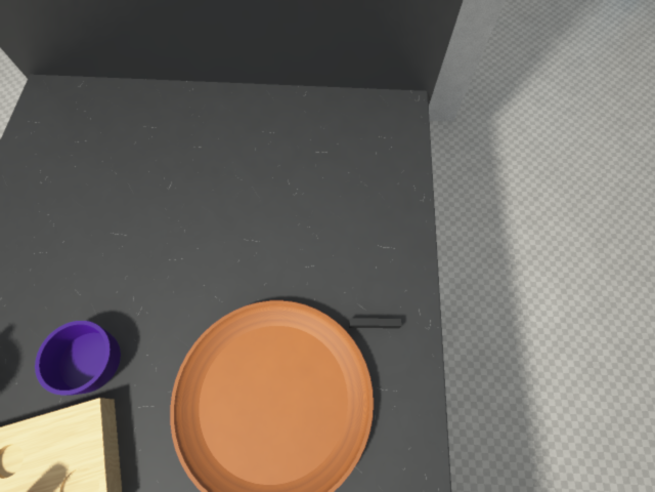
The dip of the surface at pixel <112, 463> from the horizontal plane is 90°.
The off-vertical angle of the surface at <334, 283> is 90°.
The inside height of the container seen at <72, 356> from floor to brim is 3.6 centimeters.
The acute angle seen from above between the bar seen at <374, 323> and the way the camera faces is 90°.
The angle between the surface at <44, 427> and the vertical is 90°.
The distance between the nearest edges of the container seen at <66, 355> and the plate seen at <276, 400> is 8.5 centimeters.
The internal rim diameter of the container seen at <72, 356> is 8.1 centimeters.
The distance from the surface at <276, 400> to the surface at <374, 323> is 16.1 centimeters.
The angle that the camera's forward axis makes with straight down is 23°.
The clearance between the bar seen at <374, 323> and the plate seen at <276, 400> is 1.2 centimeters.
